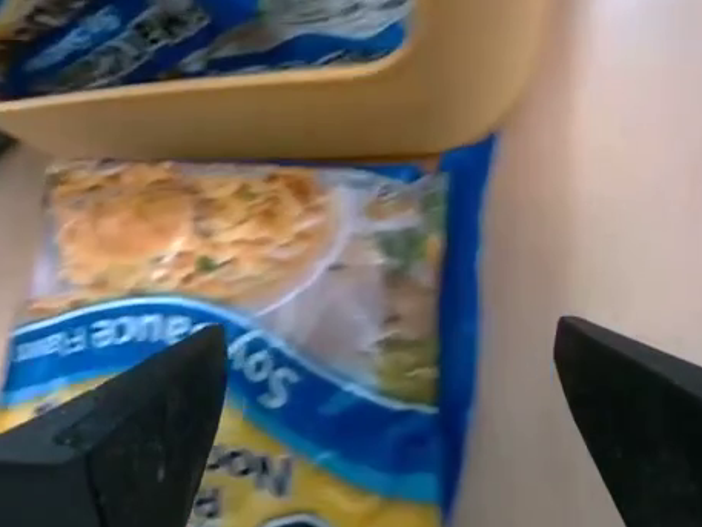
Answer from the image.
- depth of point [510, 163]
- approx. 6 inches
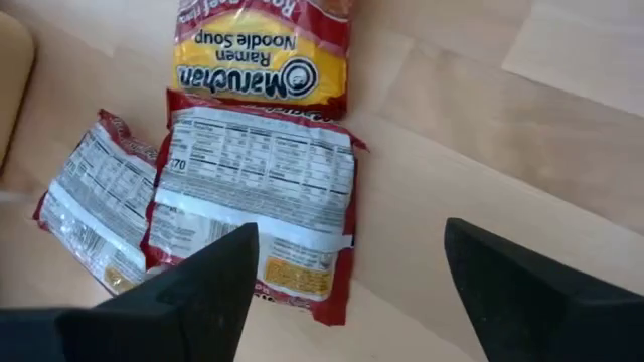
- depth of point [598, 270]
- approx. 6 inches
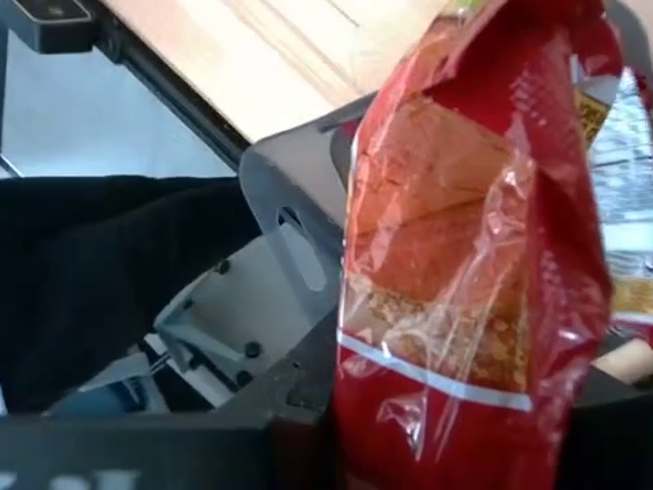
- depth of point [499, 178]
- approx. 2 inches
